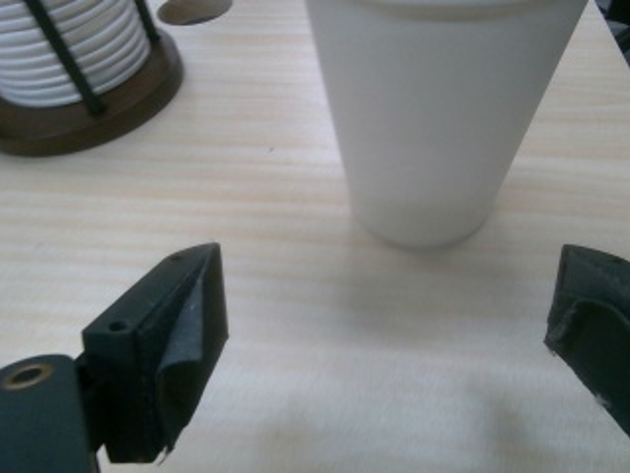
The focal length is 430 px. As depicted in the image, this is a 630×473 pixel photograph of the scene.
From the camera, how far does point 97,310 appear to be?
152 mm

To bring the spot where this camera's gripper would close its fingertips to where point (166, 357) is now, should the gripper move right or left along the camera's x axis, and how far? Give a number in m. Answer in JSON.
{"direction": "left", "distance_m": 0.041}

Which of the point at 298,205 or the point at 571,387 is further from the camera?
the point at 298,205

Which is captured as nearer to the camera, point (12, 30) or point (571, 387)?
point (571, 387)

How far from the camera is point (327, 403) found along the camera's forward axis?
0.122m

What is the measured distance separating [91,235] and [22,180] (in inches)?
2.12

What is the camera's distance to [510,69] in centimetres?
9.0

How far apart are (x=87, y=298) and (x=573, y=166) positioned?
189 millimetres

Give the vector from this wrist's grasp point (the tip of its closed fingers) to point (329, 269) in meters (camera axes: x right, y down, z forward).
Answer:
(-0.012, 0.005, 0.038)

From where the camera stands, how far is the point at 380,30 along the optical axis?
0.282ft

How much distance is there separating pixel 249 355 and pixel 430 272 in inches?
2.55

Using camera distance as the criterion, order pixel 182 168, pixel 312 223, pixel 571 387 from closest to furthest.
pixel 571 387, pixel 312 223, pixel 182 168

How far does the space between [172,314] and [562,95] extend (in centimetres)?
19.5

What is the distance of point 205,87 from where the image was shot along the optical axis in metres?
0.224

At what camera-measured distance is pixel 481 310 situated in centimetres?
13.2

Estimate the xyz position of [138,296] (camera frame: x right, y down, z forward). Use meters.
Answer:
(-0.029, 0.010, 0.072)

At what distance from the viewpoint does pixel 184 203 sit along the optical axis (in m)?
0.176

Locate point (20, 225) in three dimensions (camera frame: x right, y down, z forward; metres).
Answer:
(-0.118, -0.004, 0.181)

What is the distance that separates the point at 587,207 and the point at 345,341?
0.102 meters

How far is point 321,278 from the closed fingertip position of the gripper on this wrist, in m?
0.040

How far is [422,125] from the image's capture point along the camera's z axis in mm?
103

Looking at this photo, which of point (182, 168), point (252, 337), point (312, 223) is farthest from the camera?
point (182, 168)

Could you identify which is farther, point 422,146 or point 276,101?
point 276,101

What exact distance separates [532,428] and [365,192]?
0.083 m

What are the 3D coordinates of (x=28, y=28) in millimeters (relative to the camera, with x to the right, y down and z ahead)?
(-116, -84, 182)

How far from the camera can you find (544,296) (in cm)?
13.2

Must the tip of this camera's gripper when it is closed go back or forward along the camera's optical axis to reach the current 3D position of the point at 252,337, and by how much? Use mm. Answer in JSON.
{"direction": "forward", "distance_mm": 27}
